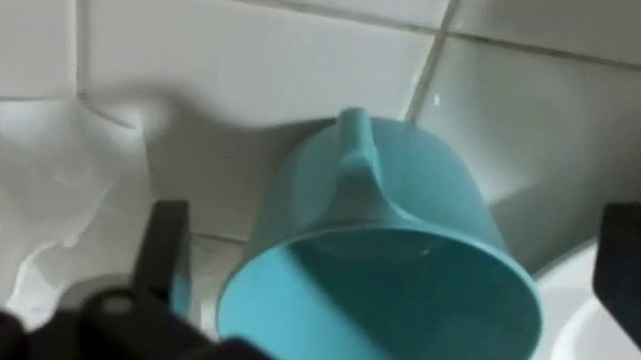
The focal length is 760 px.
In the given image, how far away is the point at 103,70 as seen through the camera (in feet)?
0.805

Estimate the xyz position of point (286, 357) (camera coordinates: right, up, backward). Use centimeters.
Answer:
(-1.2, -5.9, -25.7)

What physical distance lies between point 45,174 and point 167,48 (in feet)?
0.206

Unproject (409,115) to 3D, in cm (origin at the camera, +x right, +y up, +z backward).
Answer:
(2.9, 2.2, -25.6)

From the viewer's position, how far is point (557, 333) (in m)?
0.312

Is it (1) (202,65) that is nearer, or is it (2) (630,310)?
(2) (630,310)

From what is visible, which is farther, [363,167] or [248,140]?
[248,140]

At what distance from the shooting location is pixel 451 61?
241 mm

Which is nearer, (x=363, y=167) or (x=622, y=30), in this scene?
(x=363, y=167)

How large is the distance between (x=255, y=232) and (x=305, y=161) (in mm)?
28

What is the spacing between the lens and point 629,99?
0.250m

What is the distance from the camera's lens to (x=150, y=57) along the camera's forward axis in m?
0.241

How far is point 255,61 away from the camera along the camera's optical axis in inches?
9.52

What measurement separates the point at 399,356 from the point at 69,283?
0.123 m

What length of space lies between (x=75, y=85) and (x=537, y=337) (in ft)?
0.544

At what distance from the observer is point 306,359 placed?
262 millimetres

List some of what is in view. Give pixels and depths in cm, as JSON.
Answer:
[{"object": "round teal handled cup", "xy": [381, 270], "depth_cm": 28.5}]

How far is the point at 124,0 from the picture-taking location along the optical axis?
0.227 meters
